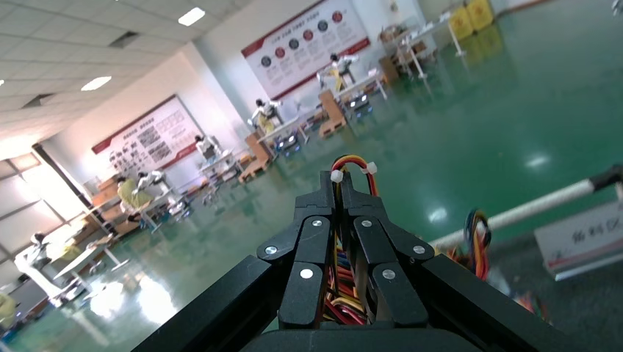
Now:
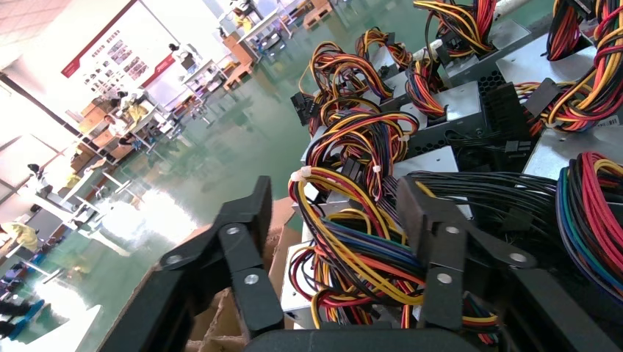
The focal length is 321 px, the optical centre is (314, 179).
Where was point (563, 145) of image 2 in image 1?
out of view
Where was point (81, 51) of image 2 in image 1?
[115, 133]
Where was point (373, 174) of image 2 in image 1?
out of view
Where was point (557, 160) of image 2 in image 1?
out of view
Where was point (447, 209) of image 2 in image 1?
on the gripper
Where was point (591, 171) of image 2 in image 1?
out of view
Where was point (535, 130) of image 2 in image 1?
out of view
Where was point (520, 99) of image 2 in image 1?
out of view
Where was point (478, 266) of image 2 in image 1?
on the gripper
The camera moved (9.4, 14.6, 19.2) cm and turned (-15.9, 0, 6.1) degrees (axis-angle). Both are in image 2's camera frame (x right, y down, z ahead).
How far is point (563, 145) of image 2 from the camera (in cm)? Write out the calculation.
Same point in image 1: out of view, so can't triangulate
Depth by eye ≈ 21.7 cm
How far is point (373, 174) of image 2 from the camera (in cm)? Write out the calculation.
Same point in image 1: out of view, so can't triangulate
Depth by eye ≈ 29.2 cm
